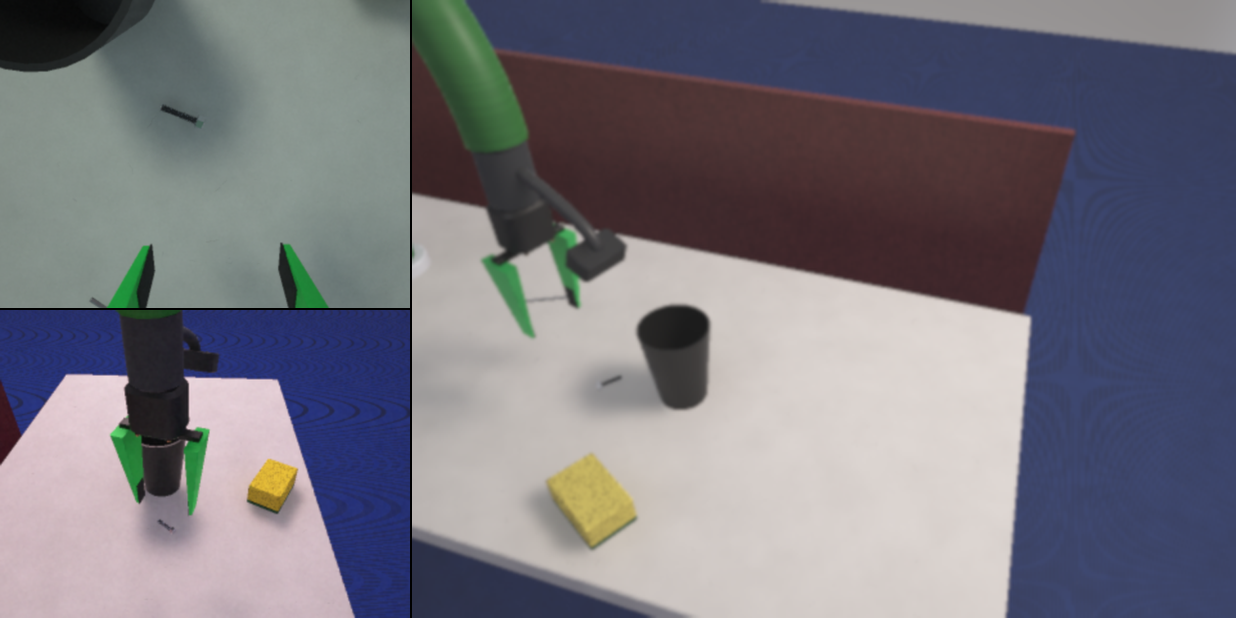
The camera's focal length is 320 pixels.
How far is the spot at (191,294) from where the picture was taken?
Approximately 30.6 cm.
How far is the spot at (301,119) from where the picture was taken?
Approximately 23.8 cm.
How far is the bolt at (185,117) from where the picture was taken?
Approximately 23.3 cm.
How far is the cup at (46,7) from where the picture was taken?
Approximately 17.7 cm.
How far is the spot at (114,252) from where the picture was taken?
Approximately 28.9 cm.
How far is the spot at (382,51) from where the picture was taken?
Approximately 21.8 cm.
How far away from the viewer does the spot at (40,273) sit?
30.0 cm, roughly.
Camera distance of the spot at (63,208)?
27.2 cm from the camera.
